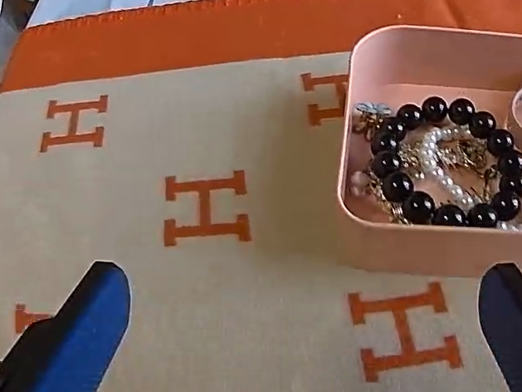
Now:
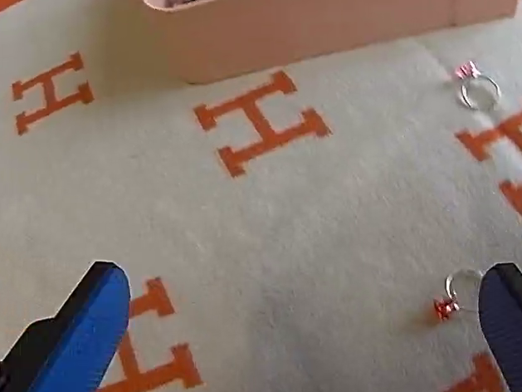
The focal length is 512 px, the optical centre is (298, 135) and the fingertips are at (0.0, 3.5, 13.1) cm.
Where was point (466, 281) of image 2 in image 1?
out of view
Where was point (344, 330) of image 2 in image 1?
out of view
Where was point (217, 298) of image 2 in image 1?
out of view
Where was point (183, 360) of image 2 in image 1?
out of view
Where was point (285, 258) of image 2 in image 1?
out of view
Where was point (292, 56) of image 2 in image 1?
[452, 273]
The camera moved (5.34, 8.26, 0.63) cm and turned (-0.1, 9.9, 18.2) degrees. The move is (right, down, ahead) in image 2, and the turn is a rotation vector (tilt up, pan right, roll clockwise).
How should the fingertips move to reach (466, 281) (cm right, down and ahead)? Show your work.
Same point in image 1: out of view, so can't triangulate
Estimated depth ~ 16.7 cm
Right of the camera ~ 5.9 cm
Down from the camera ~ 5.1 cm
Offset = (right, down, depth) - fingertips = (5.9, 5.1, 16.7) - (0.0, 3.5, 13.1) = (5.9, 1.6, 3.6) cm
Between the fingers? no
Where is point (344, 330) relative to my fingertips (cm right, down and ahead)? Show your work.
Same point in image 1: out of view, so can't triangulate
Estimated depth ~ 16.3 cm
Right of the camera ~ 1.6 cm
Down from the camera ~ 6.5 cm
Offset = (right, down, depth) - fingertips = (1.6, 6.5, 16.3) - (0.0, 3.5, 13.1) = (1.6, 3.0, 3.2) cm
Between the fingers? no
